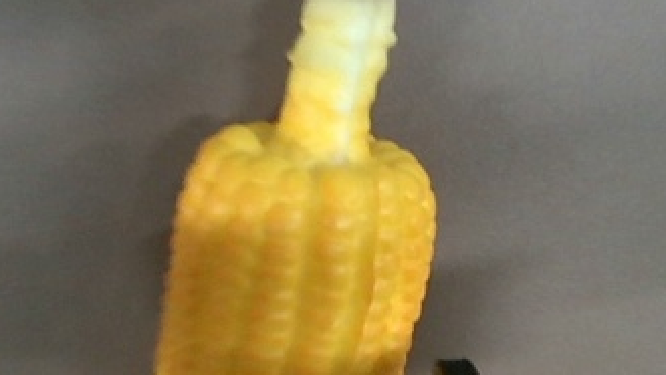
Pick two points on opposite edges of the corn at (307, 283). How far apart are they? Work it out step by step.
Physical size ≈ 4.7 cm
Endpoints: (170, 266), (422, 299)
Size in the image = √((422 − 170)² + (299 − 266)²) = 254 px
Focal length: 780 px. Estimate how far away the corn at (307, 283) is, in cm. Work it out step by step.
Distance from the camera = focal length × physical size ÷ size in the image = 780 × 4.7 ÷ 254 = 14.4 cm
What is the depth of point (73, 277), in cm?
18.0
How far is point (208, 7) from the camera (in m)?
0.163
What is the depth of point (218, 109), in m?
0.169
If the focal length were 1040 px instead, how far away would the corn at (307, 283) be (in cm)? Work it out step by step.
Distance from the camera = focal length × physical size ÷ size in the image = 1040 × 4.7 ÷ 254 = 19.2 cm
